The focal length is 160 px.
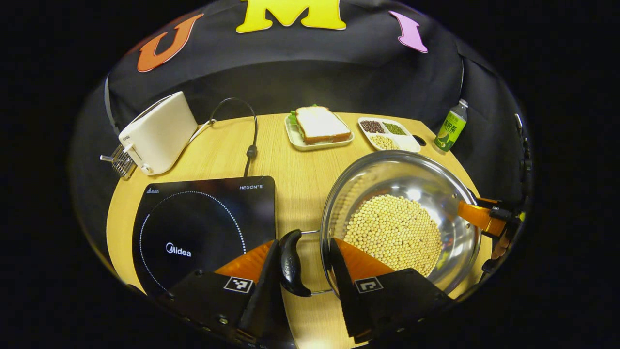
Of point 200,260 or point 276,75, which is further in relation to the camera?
point 276,75

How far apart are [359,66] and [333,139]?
13.99 inches

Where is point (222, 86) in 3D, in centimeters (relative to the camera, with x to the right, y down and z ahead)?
(-26.9, -32.1, 34.9)

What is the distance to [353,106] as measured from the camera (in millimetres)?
498

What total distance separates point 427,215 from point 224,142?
44.7 cm

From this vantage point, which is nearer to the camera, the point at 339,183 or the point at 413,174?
the point at 339,183

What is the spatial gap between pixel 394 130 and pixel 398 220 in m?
0.293

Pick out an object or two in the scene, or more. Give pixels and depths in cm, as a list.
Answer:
- pot [402, 218]: 18.9 cm
- cooktop [203, 223]: 15.0 cm

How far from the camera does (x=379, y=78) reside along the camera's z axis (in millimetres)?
397

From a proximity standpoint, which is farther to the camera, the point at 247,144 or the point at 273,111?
the point at 273,111

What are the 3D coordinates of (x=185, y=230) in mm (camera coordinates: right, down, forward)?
(-154, 76, 138)

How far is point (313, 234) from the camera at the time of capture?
0.634 feet

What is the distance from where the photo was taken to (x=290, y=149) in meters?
0.311

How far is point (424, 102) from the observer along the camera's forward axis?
40.9 centimetres

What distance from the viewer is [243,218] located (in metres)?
0.161

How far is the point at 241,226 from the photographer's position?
0.154m

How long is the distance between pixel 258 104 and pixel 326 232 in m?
0.477

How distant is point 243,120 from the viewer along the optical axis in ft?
1.320
